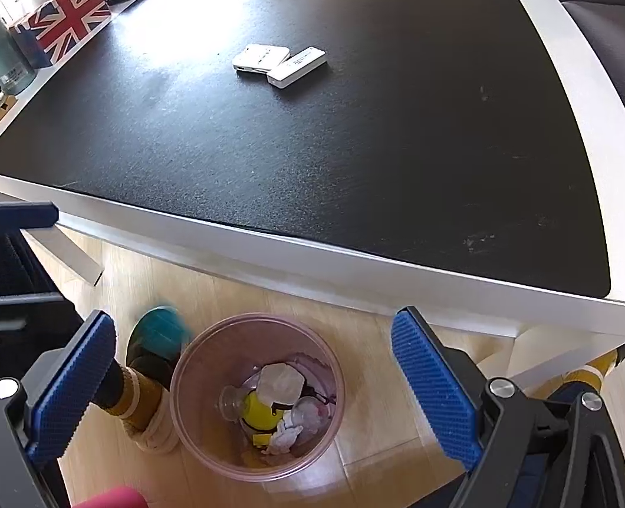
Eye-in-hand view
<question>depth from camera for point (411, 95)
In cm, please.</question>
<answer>Looks like 26.3 centimetres.</answer>
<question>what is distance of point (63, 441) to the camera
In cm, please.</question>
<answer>It's about 6.4 centimetres away.</answer>
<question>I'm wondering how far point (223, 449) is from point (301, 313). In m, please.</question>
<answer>Somewhere around 0.282 metres.</answer>
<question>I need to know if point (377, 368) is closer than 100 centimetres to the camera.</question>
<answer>Yes</answer>
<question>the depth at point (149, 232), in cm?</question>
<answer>Depth: 26.5 centimetres.</answer>
